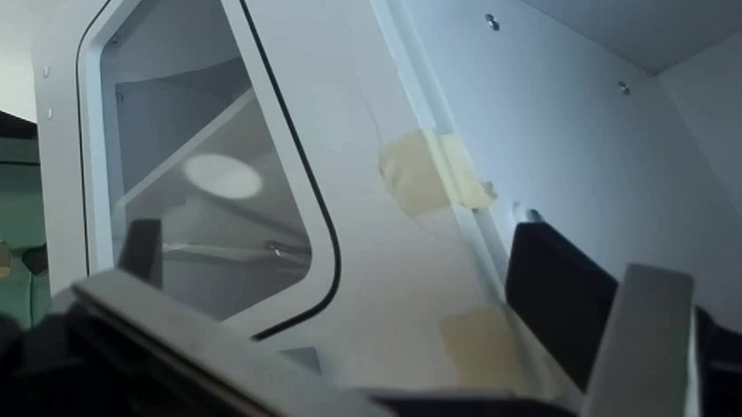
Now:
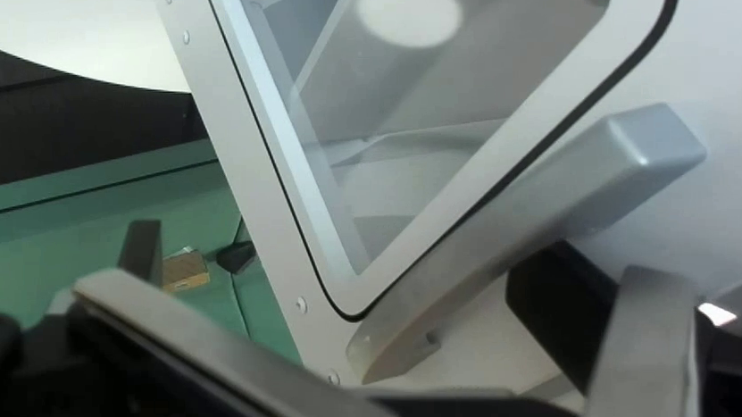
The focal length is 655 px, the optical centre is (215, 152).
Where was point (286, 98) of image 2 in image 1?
[113, 204]
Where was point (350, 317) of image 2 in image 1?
hidden
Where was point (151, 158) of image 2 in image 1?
out of view
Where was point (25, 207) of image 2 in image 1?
out of view
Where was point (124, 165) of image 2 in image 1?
out of view
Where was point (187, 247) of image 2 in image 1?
out of view
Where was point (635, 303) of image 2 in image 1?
on the gripper
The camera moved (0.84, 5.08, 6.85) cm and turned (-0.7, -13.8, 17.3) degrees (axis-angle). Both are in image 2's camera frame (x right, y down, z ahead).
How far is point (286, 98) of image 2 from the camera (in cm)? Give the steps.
In image 1: (113, 204)
Lens distortion: small
With the camera's turn undone = (113, 204) rotated by (0.7, 13.8, -17.3) degrees = (288, 200)
Disparity in y = 200 − 98 = 102 px
Pixels from centre = 200 − 152 = 48 px
Depth = (focal length × move down − pixels from centre × move ahead) ÷ disparity = (655 × 5.08 − 48 × 6.85) ÷ 102 = (3327.4 − 328.8) ÷ 102 = 2998.6 ÷ 102 = 29.4 cm
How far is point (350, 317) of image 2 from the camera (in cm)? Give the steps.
In image 1: hidden, so can't triangulate
Estimated depth ≈ 24.6 cm
